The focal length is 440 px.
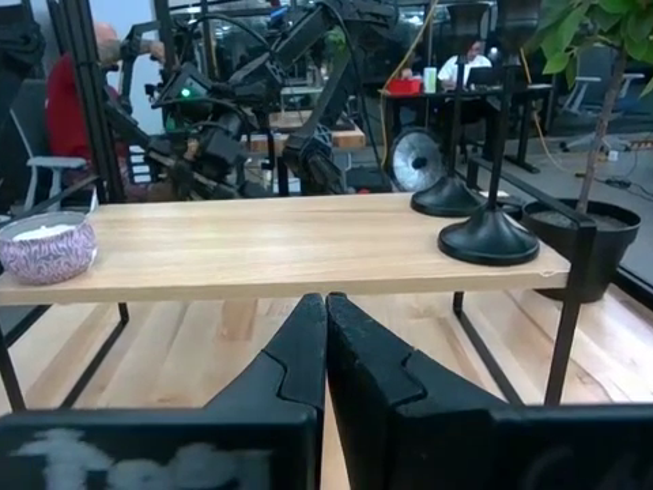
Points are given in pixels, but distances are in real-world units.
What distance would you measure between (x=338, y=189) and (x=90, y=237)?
0.516 metres

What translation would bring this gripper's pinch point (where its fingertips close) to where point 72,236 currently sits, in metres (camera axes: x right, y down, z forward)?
(-0.173, -0.025, 0.176)

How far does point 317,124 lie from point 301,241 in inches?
16.82

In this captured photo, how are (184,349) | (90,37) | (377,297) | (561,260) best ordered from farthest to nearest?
1. (90,37)
2. (377,297)
3. (184,349)
4. (561,260)

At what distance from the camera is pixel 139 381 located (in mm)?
413

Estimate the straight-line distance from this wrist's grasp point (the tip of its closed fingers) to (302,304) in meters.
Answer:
0.014

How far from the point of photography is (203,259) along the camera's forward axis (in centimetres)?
32.4

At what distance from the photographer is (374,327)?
0.085 m

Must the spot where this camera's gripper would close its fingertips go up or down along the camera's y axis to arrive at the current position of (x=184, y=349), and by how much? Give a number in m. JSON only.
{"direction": "down", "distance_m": 0.092}

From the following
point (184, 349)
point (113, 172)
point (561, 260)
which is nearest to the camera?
point (561, 260)

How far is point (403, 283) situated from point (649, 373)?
0.292m

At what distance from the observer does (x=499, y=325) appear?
1.628 ft

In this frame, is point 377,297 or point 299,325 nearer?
point 299,325

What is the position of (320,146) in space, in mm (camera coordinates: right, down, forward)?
(-11, -165, 744)

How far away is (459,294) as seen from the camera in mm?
559

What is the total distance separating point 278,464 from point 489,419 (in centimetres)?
2.0

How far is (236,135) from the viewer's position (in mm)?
629

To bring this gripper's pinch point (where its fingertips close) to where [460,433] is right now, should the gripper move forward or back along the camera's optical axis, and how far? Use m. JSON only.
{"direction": "back", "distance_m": 0.064}

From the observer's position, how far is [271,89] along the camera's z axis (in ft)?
2.209

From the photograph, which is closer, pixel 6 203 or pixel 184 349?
pixel 184 349

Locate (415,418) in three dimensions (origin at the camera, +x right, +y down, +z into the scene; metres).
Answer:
(0.011, 0.022, 0.057)

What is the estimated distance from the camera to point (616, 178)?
12.658ft

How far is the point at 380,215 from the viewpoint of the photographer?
403mm

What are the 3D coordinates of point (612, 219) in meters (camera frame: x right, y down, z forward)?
(0.342, -0.030, 0.557)

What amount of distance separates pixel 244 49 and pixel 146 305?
0.403 meters

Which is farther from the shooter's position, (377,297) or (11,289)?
(377,297)

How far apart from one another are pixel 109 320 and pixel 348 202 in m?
0.320
